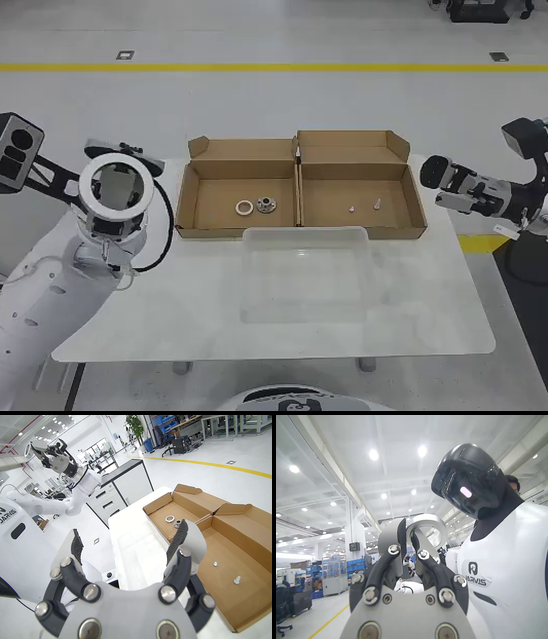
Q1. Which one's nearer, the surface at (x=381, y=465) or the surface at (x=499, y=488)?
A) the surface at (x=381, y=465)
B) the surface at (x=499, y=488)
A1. B)

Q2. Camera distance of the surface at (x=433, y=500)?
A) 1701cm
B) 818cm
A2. B)

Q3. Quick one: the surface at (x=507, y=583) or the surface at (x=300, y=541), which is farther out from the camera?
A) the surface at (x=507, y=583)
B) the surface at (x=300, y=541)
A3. B)

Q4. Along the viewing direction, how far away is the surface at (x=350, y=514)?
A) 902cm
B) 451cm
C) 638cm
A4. C)

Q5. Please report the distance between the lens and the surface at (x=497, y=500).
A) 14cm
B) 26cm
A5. B)

